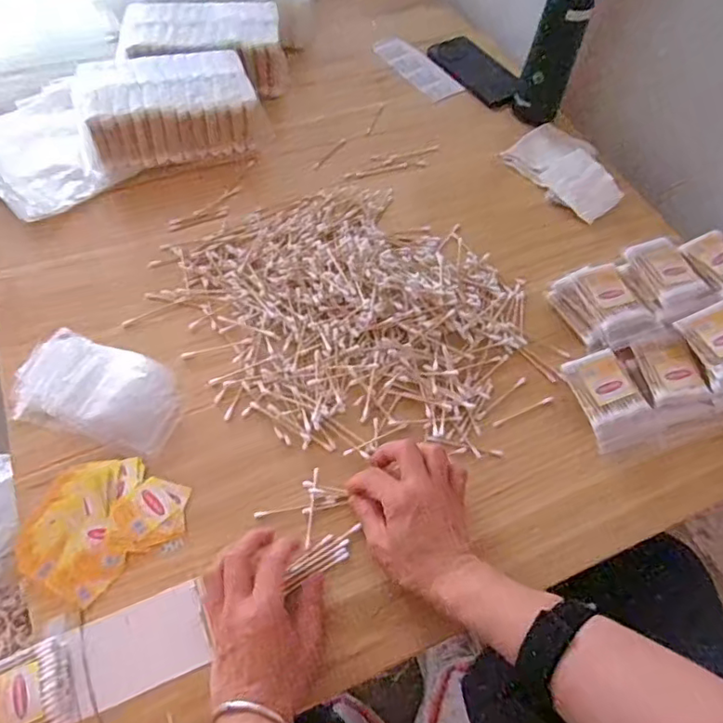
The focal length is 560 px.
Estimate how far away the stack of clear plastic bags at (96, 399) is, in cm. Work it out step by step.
Edges: (18, 368), (180, 413)
Actual size ≈ 15.3 cm
Apparent size = √((180 - 18)² + (413 - 368)²) = 168 px
Distance = focal length · actual size / apparent size = 560 · 15.3 / 168 = 51.0 cm
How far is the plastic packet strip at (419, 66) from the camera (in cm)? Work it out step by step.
Edges: (383, 41), (450, 97)
Actual size ≈ 12.8 cm
Apparent size = √((450 - 383)² + (97 - 41)²) = 87 px
Distance = focal length · actual size / apparent size = 560 · 12.8 / 87 = 82.4 cm
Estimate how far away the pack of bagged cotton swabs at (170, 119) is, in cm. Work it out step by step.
Edges: (83, 122), (257, 96)
Actual size ≈ 21.2 cm
Apparent size = √((257 - 83)² + (122 - 96)²) = 176 px
Distance = focal length · actual size / apparent size = 560 · 21.2 / 176 = 67.5 cm
